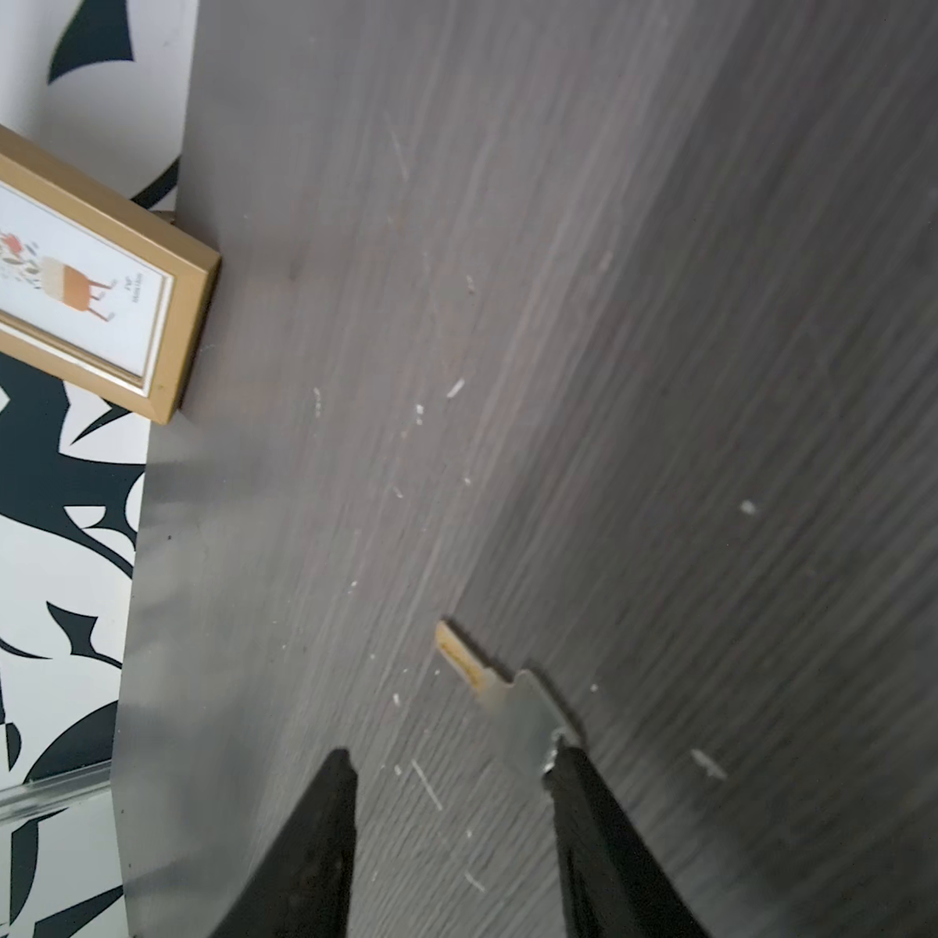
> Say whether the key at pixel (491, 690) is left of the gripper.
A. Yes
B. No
B
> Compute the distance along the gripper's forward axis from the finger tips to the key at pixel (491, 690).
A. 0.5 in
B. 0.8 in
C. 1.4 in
C
